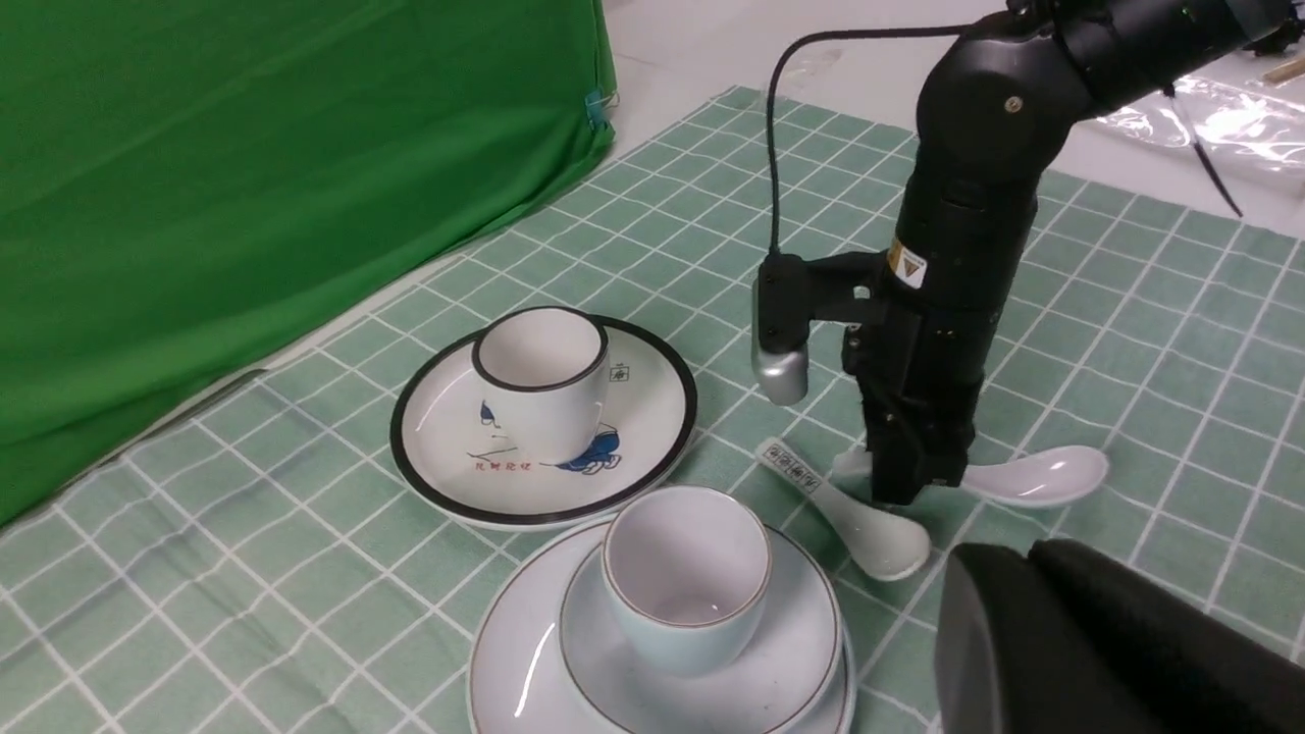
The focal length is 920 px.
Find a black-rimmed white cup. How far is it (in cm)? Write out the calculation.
Location: (541, 348)
Edge pixels: (539, 307), (539, 462)
Size in the image = 462 - 307 = 155 px
True size ≈ 9.1 cm
Depth = focal length · true size / size in the image = 920 · 9.1 / 155 = 54.0 cm
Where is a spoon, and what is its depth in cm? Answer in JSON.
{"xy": [885, 538], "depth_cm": 48.9}
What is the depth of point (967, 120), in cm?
35.6
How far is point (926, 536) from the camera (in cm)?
48.3
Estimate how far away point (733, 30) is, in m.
1.072
